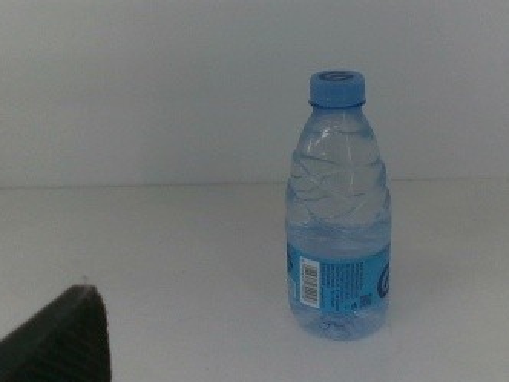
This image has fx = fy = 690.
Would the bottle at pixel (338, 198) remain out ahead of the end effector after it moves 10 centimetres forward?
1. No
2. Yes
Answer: 2.
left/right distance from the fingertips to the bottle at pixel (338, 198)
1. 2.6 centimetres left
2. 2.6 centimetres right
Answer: 2.
